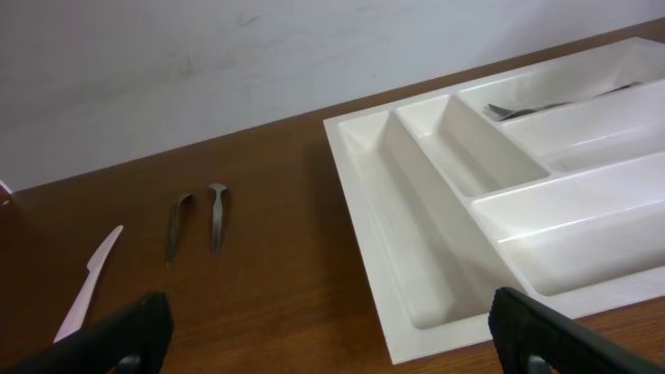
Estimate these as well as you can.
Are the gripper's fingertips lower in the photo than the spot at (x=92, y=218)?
yes

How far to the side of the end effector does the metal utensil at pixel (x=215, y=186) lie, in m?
0.17 meters to the left

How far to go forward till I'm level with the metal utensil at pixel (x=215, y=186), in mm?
roughly 358 millimeters

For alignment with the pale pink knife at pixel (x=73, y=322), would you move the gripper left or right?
left

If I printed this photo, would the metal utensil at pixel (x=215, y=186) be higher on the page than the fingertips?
yes

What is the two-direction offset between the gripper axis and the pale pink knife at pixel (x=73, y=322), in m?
0.26 meters to the left, 0.19 meters down

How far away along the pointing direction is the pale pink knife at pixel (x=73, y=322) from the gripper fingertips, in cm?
roughly 17 centimeters

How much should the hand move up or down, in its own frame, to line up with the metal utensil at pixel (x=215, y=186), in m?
0.14 meters down

